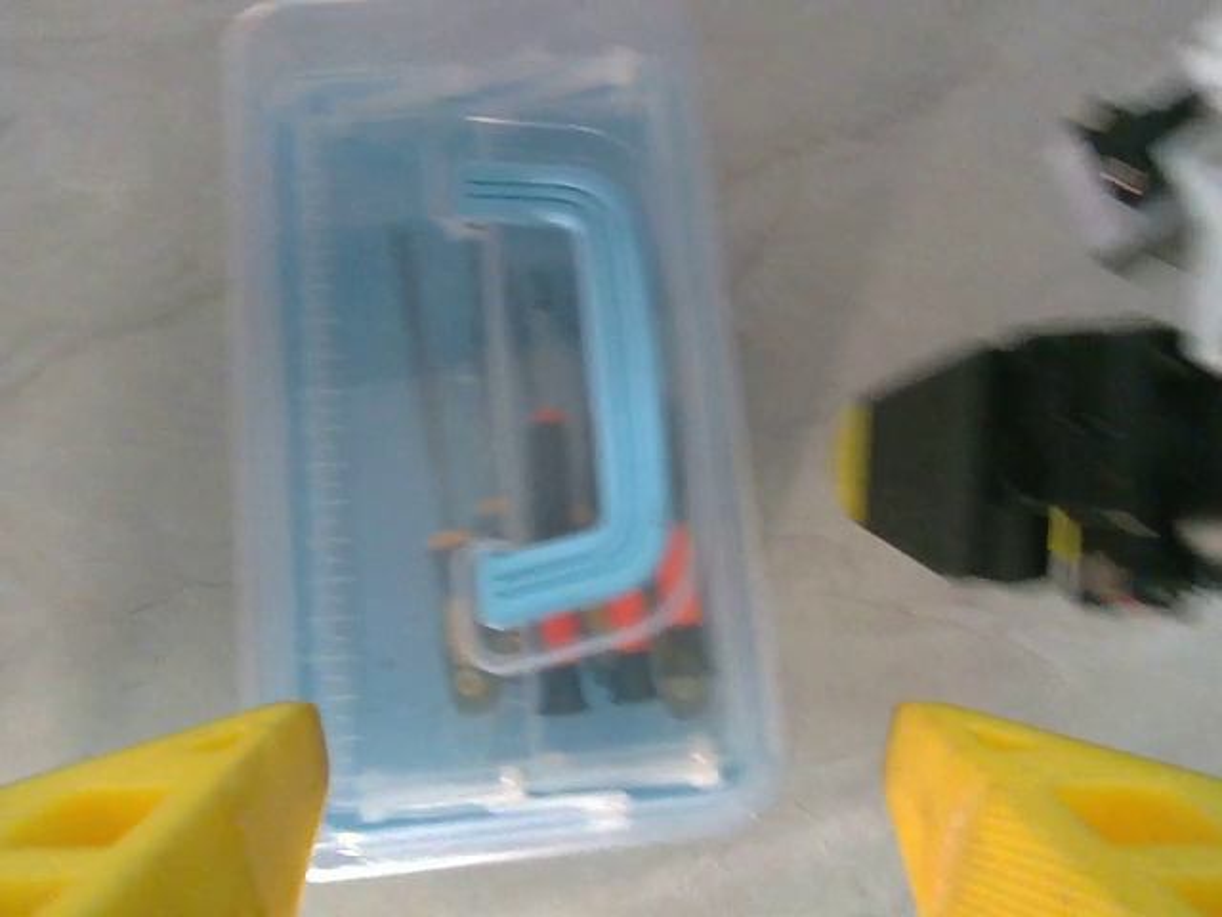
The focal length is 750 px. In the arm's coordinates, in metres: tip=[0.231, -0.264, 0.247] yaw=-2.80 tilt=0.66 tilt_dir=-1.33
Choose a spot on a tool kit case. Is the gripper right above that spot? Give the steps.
Tool kit case: pixel (344, 574)
Where the gripper would land: (559, 653)
Gap right in the image ≈ -0.090 m
Gap up in the image ≈ 0.033 m
Image right, in the arm's axes = (cos(yaw), sin(yaw)) = (cos(-2.80), sin(-2.80)) = (-0.942, -0.335)
Image up, in the arm's axes = (-sin(yaw), cos(yaw)) = (0.335, -0.942)
Move = gap right × image right + gap up × image up = -0.090 × (-0.942, -0.335) + 0.033 × (0.335, -0.942) = (0.096, -0.001) m
Goal = tip + move = (0.231, -0.264) + (0.096, -0.001) = (0.327, -0.265) m
Distance to move = √(0.096² + (-0.001)²) = 0.096 m
Lined up (within 0.02 m)? 0.096 ≥ 0.02, so no
